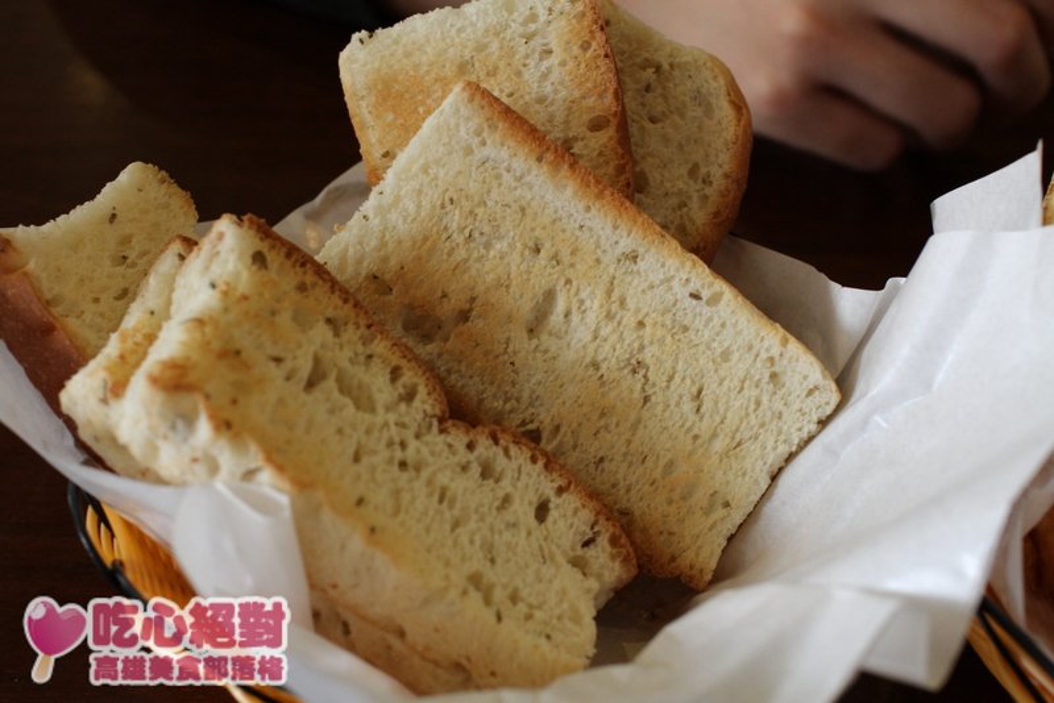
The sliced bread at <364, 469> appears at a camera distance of 33 centimetres.
